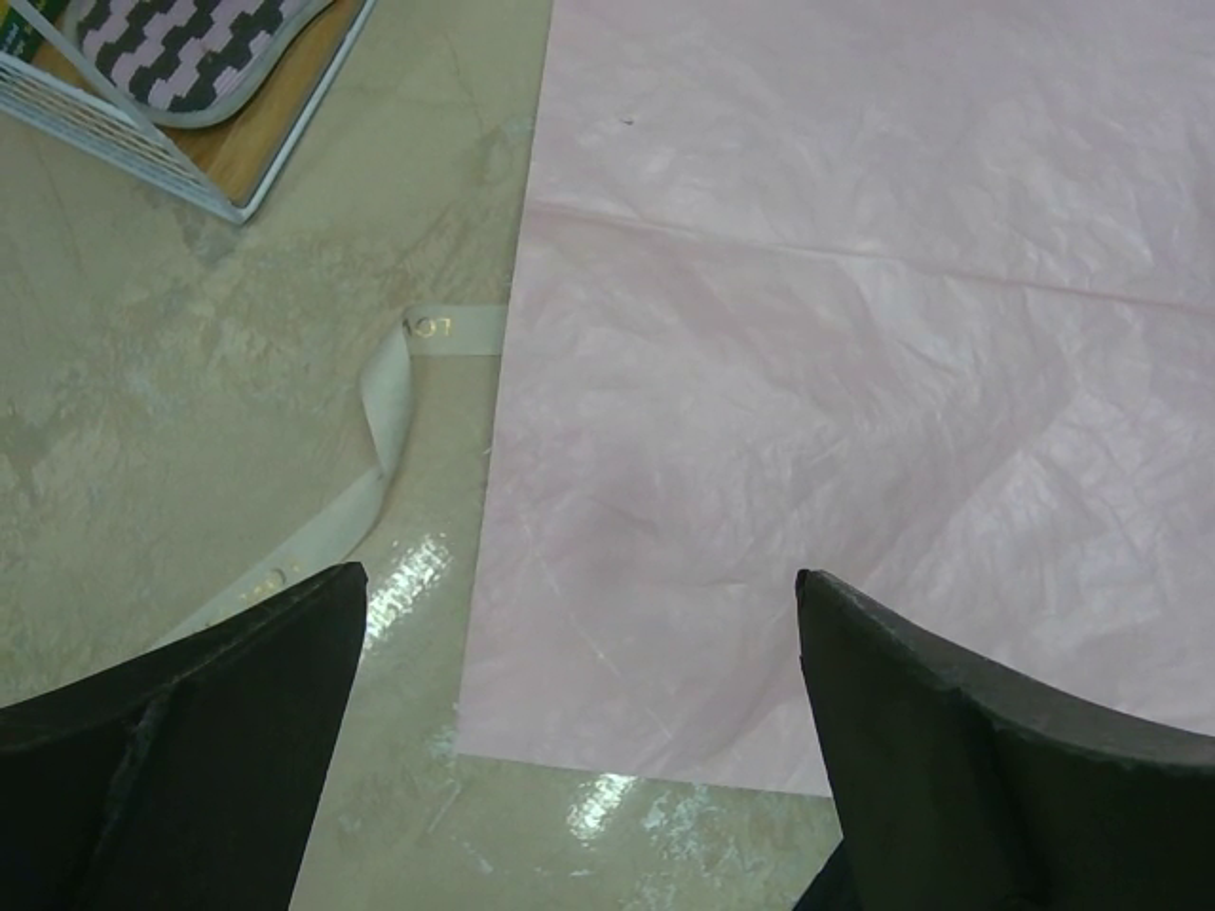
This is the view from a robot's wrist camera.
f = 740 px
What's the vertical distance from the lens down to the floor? 360mm
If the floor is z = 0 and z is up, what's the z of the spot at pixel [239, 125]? 15mm
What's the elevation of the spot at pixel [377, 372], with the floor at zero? 20mm
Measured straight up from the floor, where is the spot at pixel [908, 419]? 0mm
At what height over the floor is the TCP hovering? 210mm
